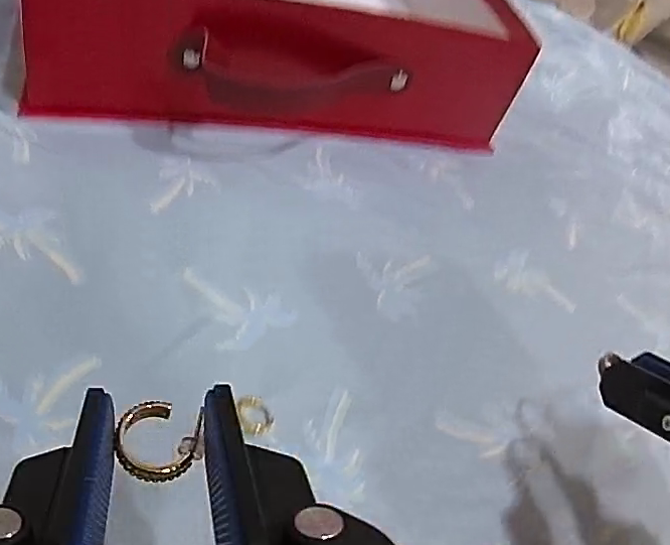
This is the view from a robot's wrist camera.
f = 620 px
Operator: depth check: the point at (129, 522) vs the point at (577, 53), which is farther
Robot: point at (577, 53)
Operator: Which is closest to the camera between the point at (511, 86) and the point at (318, 444)?
Robot: point at (318, 444)
Operator: Who's farther from the camera here, the point at (549, 248) or the point at (116, 53)?
Robot: point at (549, 248)
Operator: Taking 0.7 m as the threshold, is the point at (341, 337) beyond it from the camera? Yes or no?
Robot: No
